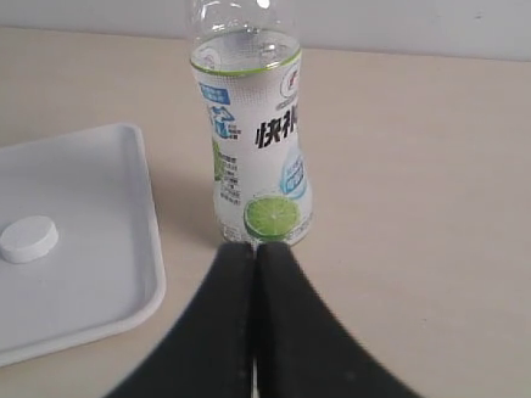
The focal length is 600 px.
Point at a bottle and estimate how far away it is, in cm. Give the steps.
Location: (246, 55)
Edges: (196, 78), (298, 70)
Apparent span = sqrt((298 - 196)^2 + (78 - 70)^2) = 102 px
Actual span ≈ 6.3 cm
Distance = focal length * actual span / apparent span = 600 * 6.3 / 102 = 37.1 cm
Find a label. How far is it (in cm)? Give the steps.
Location: (263, 199)
Edges: (214, 160), (298, 148)
Apparent span = sqrt((298 - 214)^2 + (160 - 148)^2) = 85 px
Actual span ≈ 5.8 cm
Distance = focal length * actual span / apparent span = 600 * 5.8 / 85 = 40.9 cm
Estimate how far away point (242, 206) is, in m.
0.41
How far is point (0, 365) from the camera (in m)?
0.36
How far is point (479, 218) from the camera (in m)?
0.43
